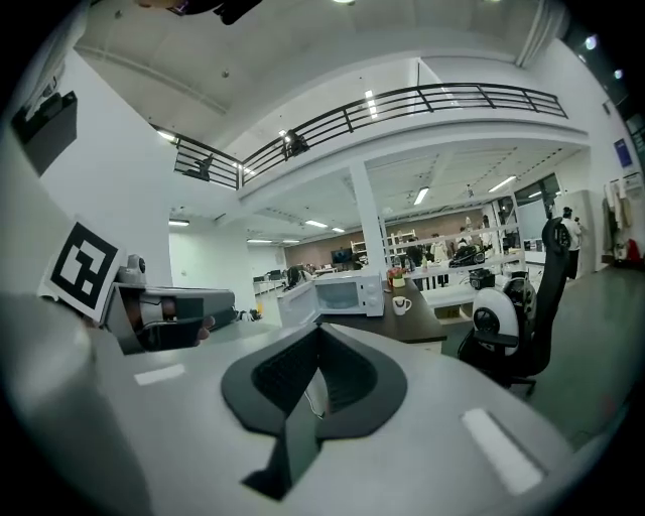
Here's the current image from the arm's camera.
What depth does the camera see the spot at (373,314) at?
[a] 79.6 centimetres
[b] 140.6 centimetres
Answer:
a
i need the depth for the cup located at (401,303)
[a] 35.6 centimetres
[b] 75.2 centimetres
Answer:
b
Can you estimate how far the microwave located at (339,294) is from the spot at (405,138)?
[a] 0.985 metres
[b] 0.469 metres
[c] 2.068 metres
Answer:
c
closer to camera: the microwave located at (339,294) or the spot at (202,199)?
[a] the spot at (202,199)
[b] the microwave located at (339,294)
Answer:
b
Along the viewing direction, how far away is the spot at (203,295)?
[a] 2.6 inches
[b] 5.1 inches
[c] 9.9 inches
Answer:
b
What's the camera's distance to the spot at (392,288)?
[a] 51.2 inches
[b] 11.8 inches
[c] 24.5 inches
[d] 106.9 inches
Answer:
a
